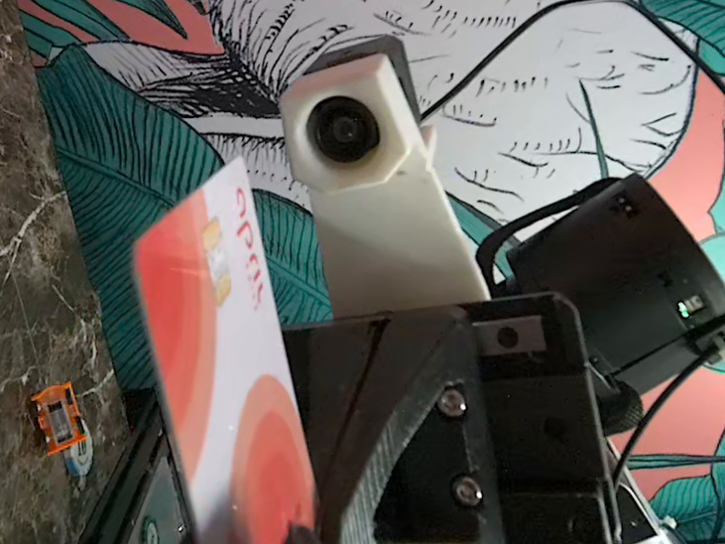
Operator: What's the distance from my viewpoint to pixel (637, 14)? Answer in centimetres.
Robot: about 66 cm
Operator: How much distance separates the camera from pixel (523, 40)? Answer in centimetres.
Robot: about 66 cm
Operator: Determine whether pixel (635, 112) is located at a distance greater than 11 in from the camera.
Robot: yes
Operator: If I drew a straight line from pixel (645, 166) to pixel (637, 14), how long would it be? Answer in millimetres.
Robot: about 136 mm
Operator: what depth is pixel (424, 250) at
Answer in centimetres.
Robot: about 22 cm
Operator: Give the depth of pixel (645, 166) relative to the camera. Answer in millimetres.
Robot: about 699 mm
